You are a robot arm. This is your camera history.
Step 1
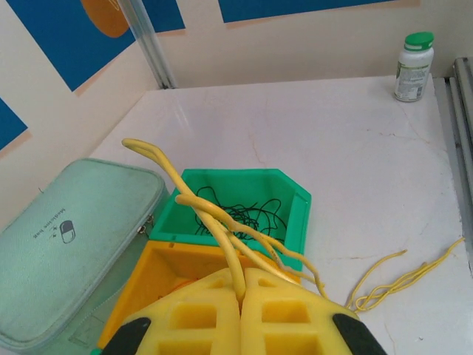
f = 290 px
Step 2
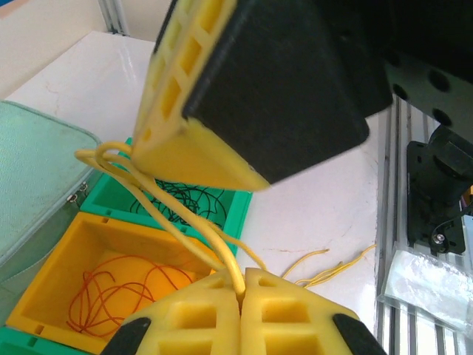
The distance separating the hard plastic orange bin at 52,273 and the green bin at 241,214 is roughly 21.4 centimeters.
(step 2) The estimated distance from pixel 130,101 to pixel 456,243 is 58.5 centimeters.
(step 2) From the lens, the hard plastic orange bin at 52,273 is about 28.7 centimeters away.
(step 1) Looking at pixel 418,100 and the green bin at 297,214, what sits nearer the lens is the green bin at 297,214.
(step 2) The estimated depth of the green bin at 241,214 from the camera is 37.5 centimeters.
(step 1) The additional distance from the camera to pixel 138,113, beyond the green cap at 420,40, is 29.1 centimeters.
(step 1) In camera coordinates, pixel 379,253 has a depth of 35.0 centimeters.
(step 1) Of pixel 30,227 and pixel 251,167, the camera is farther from pixel 251,167.
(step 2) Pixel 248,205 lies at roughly 38.9 centimeters from the camera.
